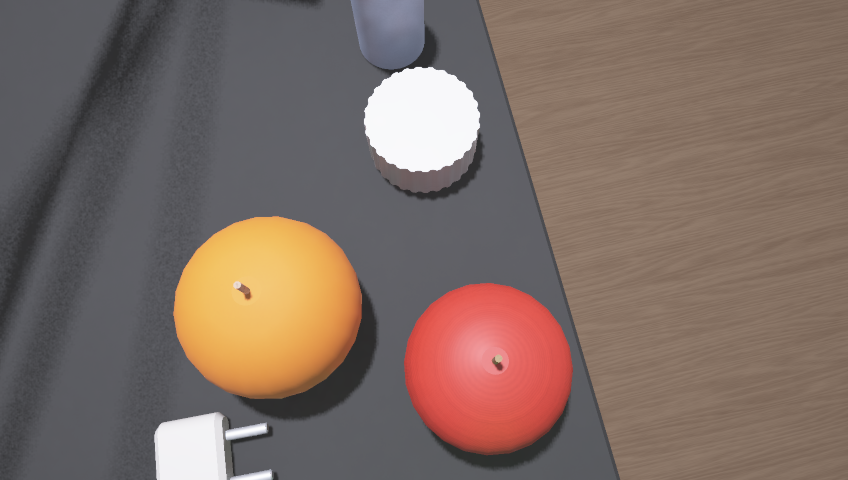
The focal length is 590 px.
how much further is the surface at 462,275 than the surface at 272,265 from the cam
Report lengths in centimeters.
6.5 centimetres.

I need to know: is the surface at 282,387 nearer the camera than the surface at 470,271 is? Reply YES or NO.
YES.

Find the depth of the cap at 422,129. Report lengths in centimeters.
26.4 centimetres.

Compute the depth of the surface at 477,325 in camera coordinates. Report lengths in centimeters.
20.8 centimetres.

